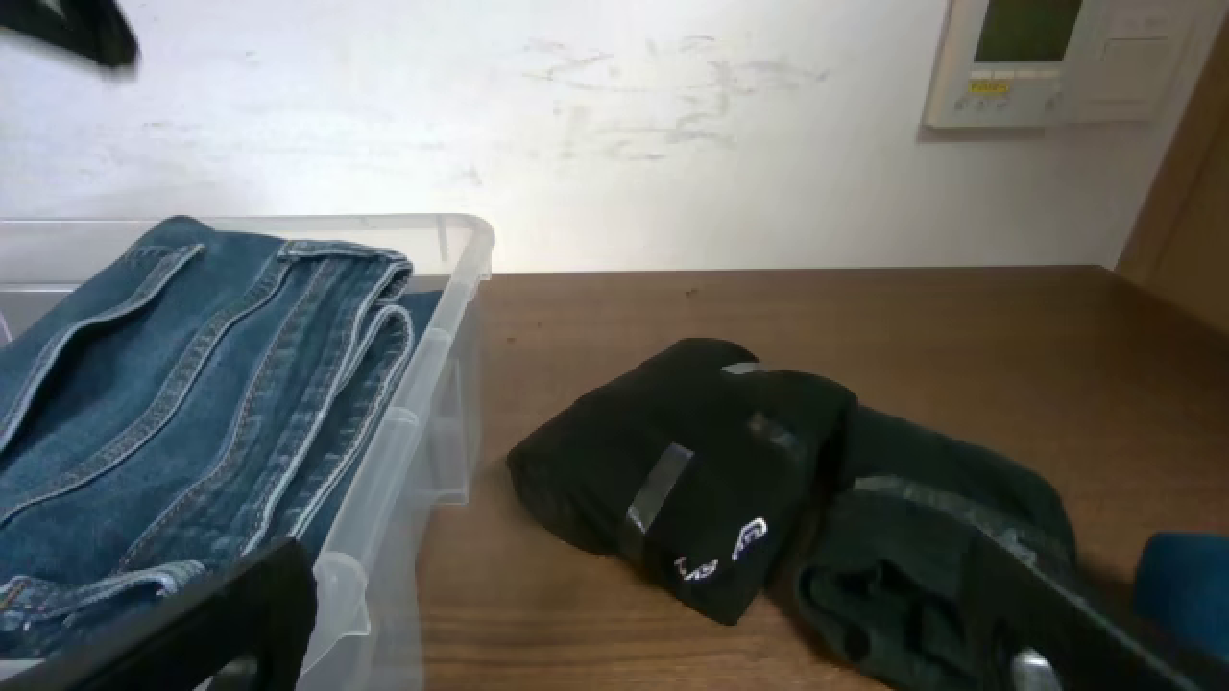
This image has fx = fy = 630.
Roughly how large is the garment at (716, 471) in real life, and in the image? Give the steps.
True span ~ 13.0 cm
Endpoints: (579, 399), (797, 513)
Apparent span = sqrt((797 - 579)**2 + (513 - 399)**2) = 246 px
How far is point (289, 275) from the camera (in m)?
0.31
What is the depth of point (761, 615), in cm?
28.3
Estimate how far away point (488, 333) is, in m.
0.52
